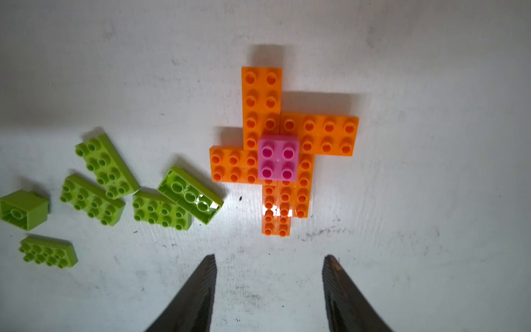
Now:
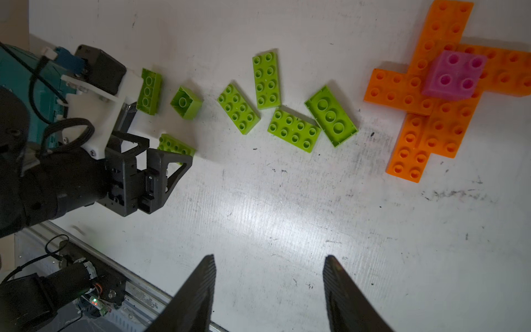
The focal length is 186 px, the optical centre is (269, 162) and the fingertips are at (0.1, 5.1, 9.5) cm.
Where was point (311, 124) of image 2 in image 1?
[176, 206]
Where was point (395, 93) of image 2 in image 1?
[237, 174]
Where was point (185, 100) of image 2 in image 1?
[18, 211]
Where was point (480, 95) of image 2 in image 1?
[313, 159]
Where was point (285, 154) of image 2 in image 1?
[168, 231]
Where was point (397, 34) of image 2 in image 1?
[225, 97]
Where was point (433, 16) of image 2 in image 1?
[245, 90]
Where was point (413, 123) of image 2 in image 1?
[267, 191]
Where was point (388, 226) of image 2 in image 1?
[280, 266]
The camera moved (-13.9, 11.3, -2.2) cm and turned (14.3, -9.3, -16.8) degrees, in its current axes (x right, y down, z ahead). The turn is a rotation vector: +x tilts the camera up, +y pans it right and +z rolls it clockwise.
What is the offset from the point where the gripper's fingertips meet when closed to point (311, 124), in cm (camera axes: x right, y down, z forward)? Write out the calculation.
In image 1: (176, 206)
Lens distortion: small
With the camera's turn undone = (176, 206) rotated by (-14.3, 9.3, 16.8) degrees = (190, 228)
Shift in x = 190 − 311 = -121 px
Pixels from centre = 190 − 269 = -79 px
Depth = (focal length × move right − pixels from centre × move ahead) / shift = (186 × (-13.9) − (-79) × (-2.2)) / (-121) = (-2585.4 − 173.8) / (-121) = -2759.2 / (-121) = 22.8 cm
Right of the camera ≈ 5.1 cm
Down from the camera ≈ -4.3 cm
From the fingertips = (right, down, depth) − fingertips = (5.1, -4.3, 22.8) − (0.1, 5.1, 9.5) = (5.0, -9.4, 13.3) cm
Between the fingers? no
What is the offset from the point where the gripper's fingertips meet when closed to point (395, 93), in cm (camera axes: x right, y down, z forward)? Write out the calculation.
In image 1: (237, 174)
Lens distortion: small
With the camera's turn undone = (237, 174) rotated by (-14.3, 9.3, 16.8) degrees = (257, 215)
Shift in x = 257 − 395 = -138 px
Pixels from centre = 257 − 269 = -12 px
Depth = (focal length × move right − pixels from centre × move ahead) / shift = (186 × (-13.9) − (-12) × (-2.2)) / (-138) = (-2585.4 − 26.4) / (-138) = -2611.8 / (-138) = 18.9 cm
Right of the camera ≈ 12.7 cm
Down from the camera ≈ -6.5 cm
From the fingertips = (right, down, depth) − fingertips = (12.7, -6.5, 18.9) − (0.1, 5.1, 9.5) = (12.6, -11.6, 9.4) cm
Between the fingers? no
